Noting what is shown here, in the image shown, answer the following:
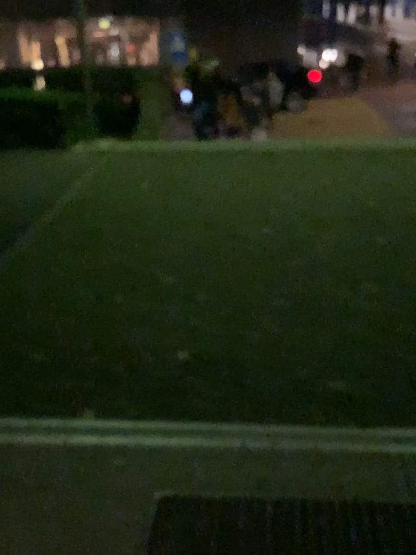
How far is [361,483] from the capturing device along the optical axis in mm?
2579

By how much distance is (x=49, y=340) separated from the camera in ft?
15.6

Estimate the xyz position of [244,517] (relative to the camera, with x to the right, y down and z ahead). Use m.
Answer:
(0.11, 0.71, 2.41)

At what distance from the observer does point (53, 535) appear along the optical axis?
2.36 m

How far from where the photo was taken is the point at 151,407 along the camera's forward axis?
3956 mm

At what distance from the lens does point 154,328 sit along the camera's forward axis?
4.92m

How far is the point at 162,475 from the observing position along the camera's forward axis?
267 cm

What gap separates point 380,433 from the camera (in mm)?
2920

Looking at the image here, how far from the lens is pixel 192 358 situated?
451 centimetres

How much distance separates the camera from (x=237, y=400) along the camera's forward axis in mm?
4052
